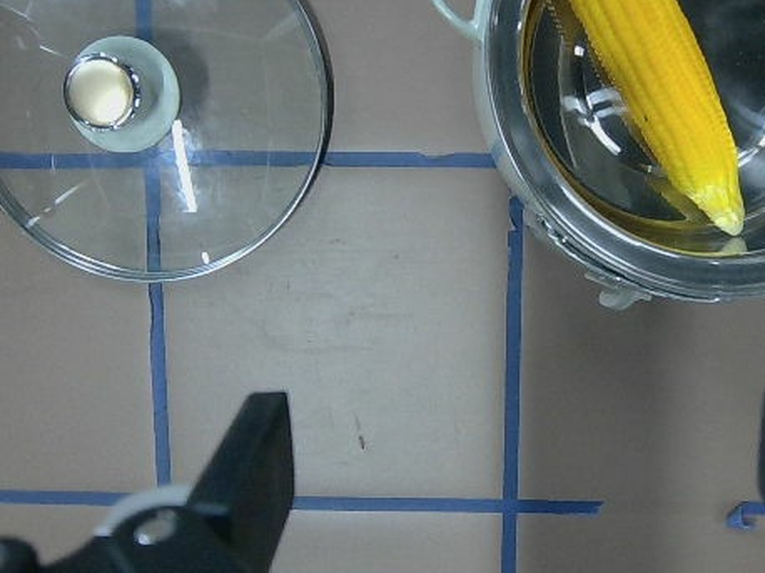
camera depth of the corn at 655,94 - 41.4 centimetres
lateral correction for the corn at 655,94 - 8.2 centimetres right
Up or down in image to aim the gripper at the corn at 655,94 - Up
